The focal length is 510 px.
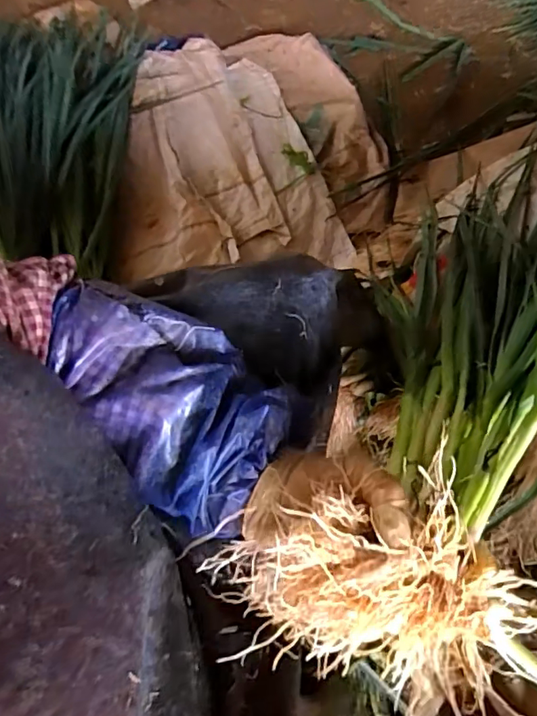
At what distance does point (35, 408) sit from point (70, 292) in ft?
0.367

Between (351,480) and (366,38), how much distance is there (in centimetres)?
107.9

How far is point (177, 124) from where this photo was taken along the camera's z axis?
936 mm

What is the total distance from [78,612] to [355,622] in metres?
0.142

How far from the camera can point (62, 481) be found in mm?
282

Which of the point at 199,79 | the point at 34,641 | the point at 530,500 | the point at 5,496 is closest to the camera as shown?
the point at 34,641

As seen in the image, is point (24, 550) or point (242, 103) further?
point (242, 103)

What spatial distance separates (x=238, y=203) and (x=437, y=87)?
0.501 meters

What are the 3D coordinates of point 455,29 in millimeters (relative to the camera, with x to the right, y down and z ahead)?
(436, -761, 1070)

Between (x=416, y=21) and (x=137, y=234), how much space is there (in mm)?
824

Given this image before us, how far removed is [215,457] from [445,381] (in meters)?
0.216

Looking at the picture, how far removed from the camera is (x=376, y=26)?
1065mm

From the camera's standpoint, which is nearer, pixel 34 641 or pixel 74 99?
pixel 34 641

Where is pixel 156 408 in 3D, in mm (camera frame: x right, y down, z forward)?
(-69, 31, 351)

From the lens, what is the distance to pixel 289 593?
30.4 centimetres

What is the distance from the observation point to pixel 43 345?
0.348 meters

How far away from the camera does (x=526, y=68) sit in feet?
3.336

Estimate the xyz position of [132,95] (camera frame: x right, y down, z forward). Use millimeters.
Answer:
(-253, -515, 996)

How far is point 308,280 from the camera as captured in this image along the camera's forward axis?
0.436 metres

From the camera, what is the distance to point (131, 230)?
907 mm

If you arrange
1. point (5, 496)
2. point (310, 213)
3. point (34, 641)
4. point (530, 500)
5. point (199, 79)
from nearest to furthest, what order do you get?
point (34, 641), point (5, 496), point (530, 500), point (310, 213), point (199, 79)

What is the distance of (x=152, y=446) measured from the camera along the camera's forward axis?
1.157 feet
